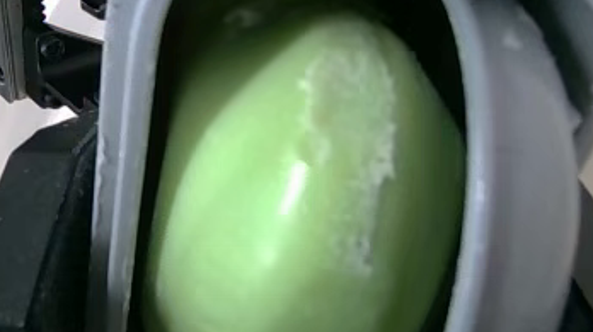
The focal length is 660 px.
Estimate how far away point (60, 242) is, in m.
0.061
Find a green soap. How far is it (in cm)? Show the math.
Location: (307, 206)
Endpoints: (153, 214), (447, 266)
Apparent size = sqrt((447 - 153)^2 + (266 - 214)^2) = 299 px
Actual size ≈ 2.7 cm
Depth = focal length * actual size / apparent size = 660 * 2.7 / 299 = 6.0 cm
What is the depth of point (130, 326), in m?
0.066
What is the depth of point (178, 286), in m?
0.060
